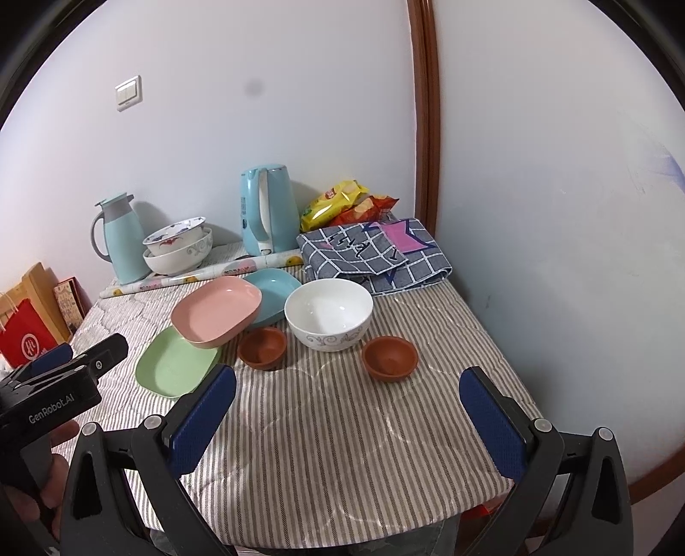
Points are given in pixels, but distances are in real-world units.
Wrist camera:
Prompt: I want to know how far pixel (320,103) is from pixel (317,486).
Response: Around 75.2 cm, point to point.

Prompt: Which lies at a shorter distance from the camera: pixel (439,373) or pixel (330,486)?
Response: Pixel (330,486), it seems.

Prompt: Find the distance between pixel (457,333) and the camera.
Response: Depth: 38.3 cm.

